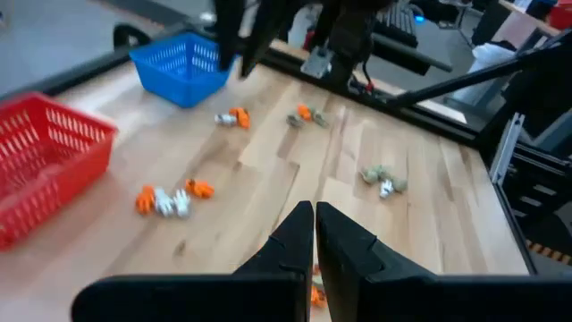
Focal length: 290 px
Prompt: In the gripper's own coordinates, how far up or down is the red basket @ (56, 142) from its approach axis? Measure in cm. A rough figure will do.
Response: 4cm down

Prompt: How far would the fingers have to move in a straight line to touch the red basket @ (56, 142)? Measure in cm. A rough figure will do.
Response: ~38cm

